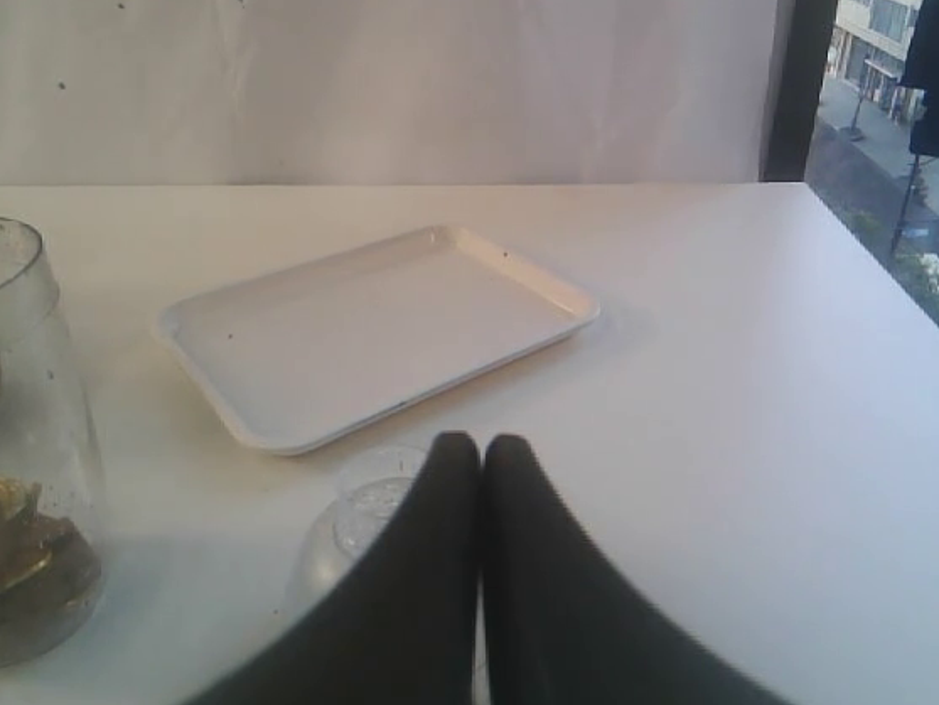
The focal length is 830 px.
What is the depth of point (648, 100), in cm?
70.5
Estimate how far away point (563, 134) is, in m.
0.719
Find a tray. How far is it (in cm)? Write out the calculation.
Position in the image: (305, 353)
Edges: (202, 389), (551, 273)
Apparent size = √((551 - 202)² + (389 - 273)²) = 368 px
Real size ≈ 23.6 cm
Depth = focal length × real size / apparent size = 830 × 23.6 / 368 = 53.2 cm
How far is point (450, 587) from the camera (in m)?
0.078
